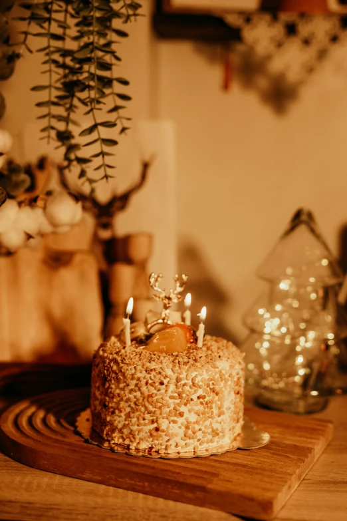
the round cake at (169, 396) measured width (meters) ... 0.151
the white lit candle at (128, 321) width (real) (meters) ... 0.007
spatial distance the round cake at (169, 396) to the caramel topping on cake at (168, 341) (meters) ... 0.065
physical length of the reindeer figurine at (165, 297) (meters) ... 0.067
